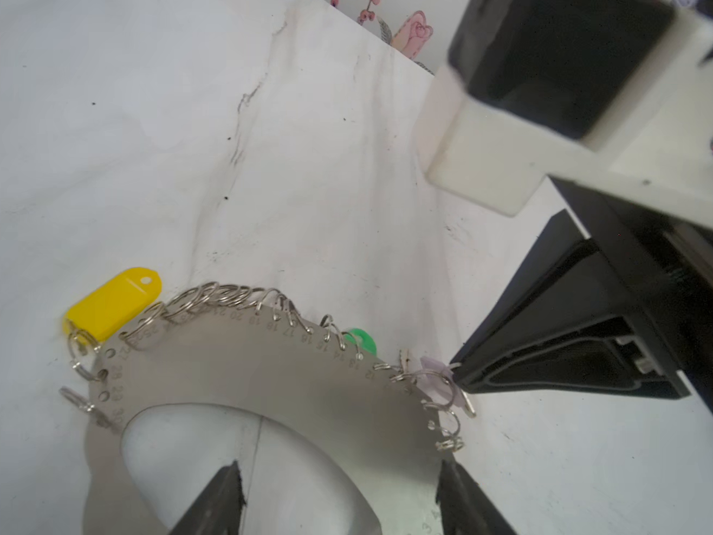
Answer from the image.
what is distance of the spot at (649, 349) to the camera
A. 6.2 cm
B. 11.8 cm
B. 11.8 cm

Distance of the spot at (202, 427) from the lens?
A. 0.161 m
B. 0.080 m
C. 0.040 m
A. 0.161 m

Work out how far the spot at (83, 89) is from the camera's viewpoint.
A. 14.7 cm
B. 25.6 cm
B. 25.6 cm

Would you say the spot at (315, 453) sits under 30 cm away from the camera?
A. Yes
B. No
A. Yes

